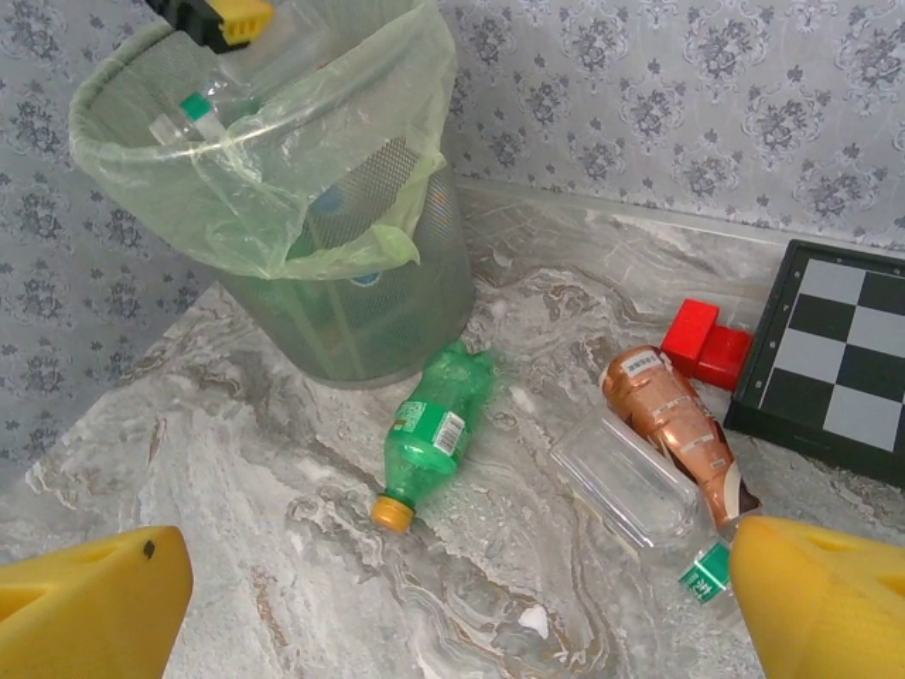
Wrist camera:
Which way the bin near (354, 311) moves to reach the red block near (704, 340), left or right in the image: right.
Relative to the gripper, the orange-brown bottle near (679, 425) is on the right.
The photo shows the orange-brown bottle near (679, 425), relative to the checkerboard near (835, 368), on the left.
Horizontally, the gripper falls on this side of the green bottle near (440, 427) in the photo: right
the on-screen vertical direction for getting the orange-brown bottle near (679, 425) to the bin near (354, 311) is up
Considering only the image's vertical axis, the way the green bottle near (440, 427) lies from the bin near (354, 311) is down.
